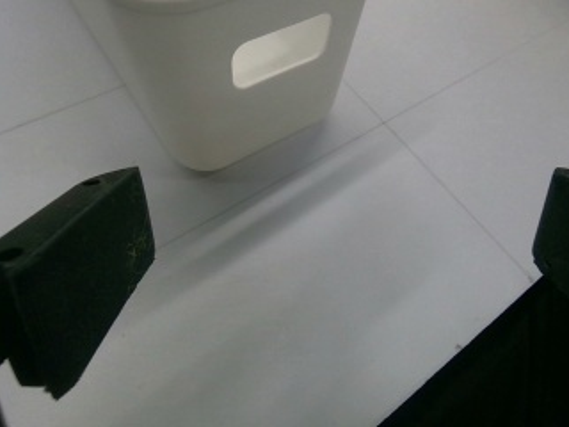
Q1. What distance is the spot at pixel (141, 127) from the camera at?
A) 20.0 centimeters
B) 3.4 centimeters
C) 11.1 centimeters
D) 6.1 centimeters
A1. A)

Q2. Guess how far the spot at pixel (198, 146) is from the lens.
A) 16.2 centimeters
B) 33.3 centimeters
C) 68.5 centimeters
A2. A)

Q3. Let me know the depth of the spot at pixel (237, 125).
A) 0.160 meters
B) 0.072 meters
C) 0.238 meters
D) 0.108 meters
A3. A)

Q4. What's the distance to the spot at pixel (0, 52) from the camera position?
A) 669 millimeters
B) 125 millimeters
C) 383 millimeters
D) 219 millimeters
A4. D)

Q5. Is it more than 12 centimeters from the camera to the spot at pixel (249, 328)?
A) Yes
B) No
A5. A)

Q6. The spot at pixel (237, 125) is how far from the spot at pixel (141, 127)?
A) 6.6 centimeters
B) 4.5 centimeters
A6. A)

